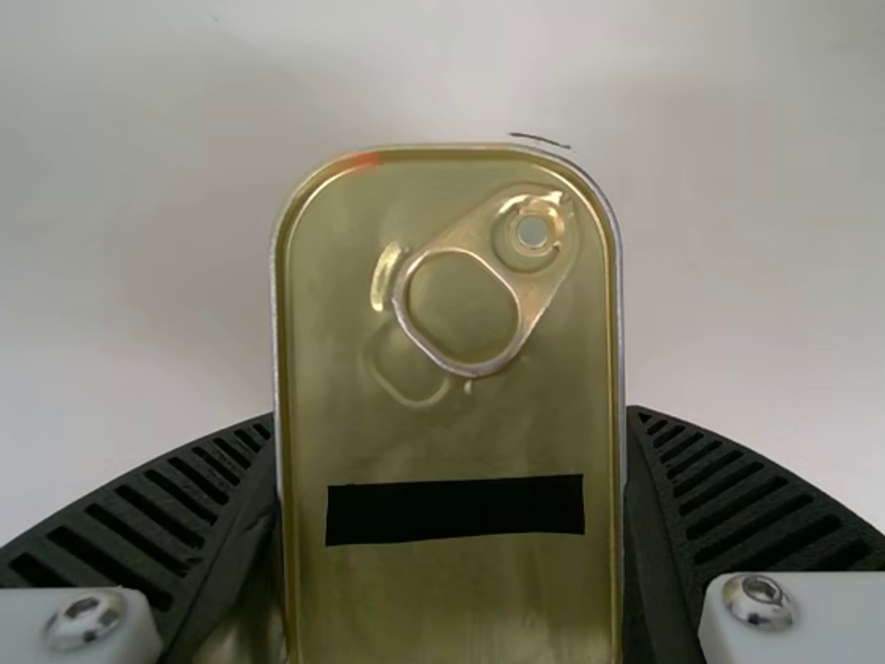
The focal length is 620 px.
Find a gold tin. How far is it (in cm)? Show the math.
Pixel: (447, 276)
Edges: (280, 455), (622, 448)
Apparent size = √((622 - 280)² + (455 - 448)²) = 342 px
Physical size ≈ 5.5 cm
Depth = focal length × physical size / apparent size = 620 × 5.5 / 342 = 10.0 cm
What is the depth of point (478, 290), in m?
0.101
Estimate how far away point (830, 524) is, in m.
0.084
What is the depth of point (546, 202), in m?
0.102
